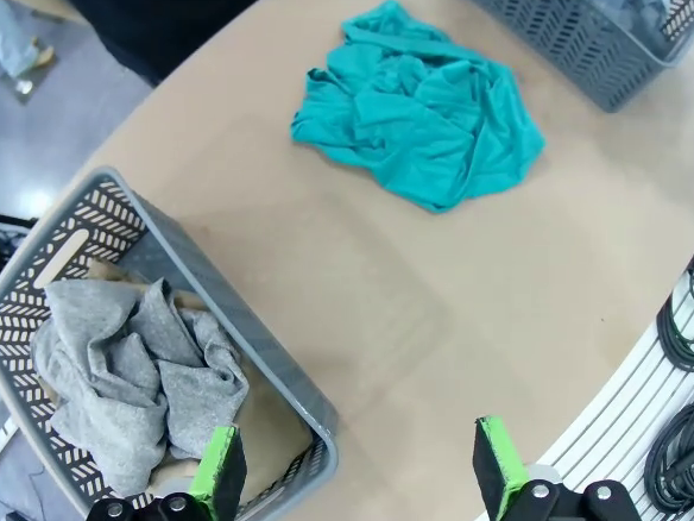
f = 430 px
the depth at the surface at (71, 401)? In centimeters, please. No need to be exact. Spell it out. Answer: Twenty-nine centimetres
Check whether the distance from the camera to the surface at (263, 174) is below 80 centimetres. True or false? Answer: True
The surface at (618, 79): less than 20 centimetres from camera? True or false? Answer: False
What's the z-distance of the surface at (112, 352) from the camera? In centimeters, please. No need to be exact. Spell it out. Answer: Twenty-eight centimetres
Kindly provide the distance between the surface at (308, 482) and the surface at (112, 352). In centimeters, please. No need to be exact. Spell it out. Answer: Seventeen centimetres
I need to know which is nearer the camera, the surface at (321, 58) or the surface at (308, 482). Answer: The surface at (308, 482)
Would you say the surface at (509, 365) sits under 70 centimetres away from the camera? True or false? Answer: True
